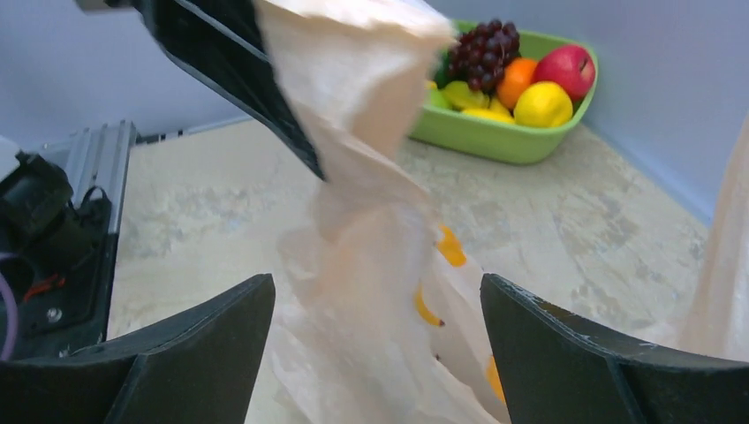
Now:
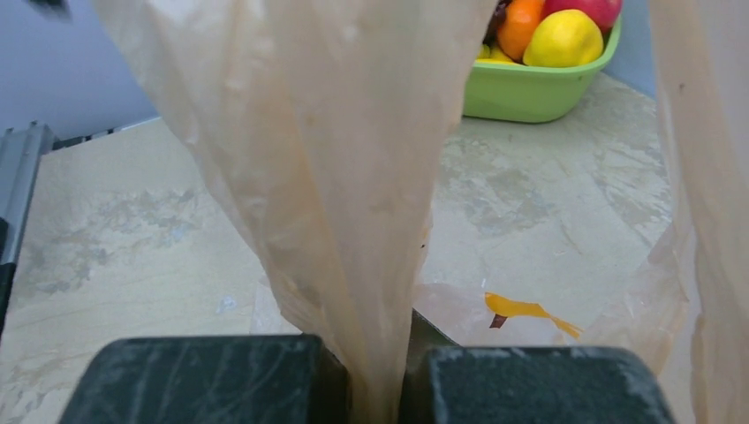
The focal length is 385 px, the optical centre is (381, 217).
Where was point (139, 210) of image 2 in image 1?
[206, 202]
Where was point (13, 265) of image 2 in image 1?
[116, 235]
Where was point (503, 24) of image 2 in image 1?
[501, 80]
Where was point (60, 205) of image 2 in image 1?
[146, 191]
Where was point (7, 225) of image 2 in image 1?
[111, 204]
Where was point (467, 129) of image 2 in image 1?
[463, 164]
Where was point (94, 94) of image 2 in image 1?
[171, 102]
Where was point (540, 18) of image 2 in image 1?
[529, 82]
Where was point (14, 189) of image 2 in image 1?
[113, 175]
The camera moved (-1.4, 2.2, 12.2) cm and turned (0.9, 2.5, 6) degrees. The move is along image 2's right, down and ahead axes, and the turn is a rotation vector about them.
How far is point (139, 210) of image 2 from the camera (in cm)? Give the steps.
Same point in image 1: (206, 202)
Lens distortion: small
With the camera's turn undone = (206, 202) rotated by (-0.9, -2.5, -6) degrees = (185, 227)
Disparity in x = 185 − 139 = 46 px
Pixels from centre = 185 − 381 = -196 px
Depth = (focal length × move right − pixels from centre × move ahead) / disparity = (385 × (-1.4) − (-196) × 12.2) / 46 = (-539 − (-2391.2)) / 46 = 1852.2 / 46 = 40.3 cm
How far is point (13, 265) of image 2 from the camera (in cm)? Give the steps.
Same point in image 1: (116, 235)
Lens distortion: small
With the camera's turn undone = (116, 235) rotated by (-0.9, -2.5, -6) degrees = (94, 271)
Disparity in x = 94 − 13 = 81 px
Pixels from centre = 94 − 381 = -287 px
Depth = (focal length × move right − pixels from centre × move ahead) / disparity = (385 × (-1.4) − (-287) × 12.2) / 81 = (-539 − (-3501.4)) / 81 = 2962.4 / 81 = 36.6 cm
